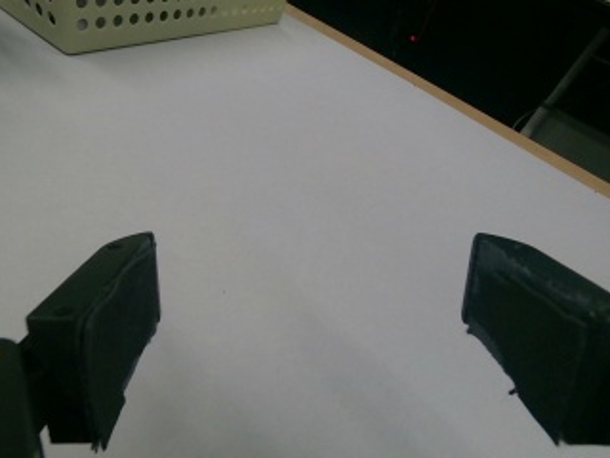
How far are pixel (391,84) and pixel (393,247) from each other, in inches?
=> 9.9 inches.
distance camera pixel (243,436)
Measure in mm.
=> 146 millimeters.
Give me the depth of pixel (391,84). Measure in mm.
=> 438 millimeters.
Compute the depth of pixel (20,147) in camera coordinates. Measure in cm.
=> 21.3 centimeters.
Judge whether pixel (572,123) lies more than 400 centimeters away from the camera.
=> No.
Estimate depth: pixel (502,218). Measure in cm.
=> 30.8 centimeters.
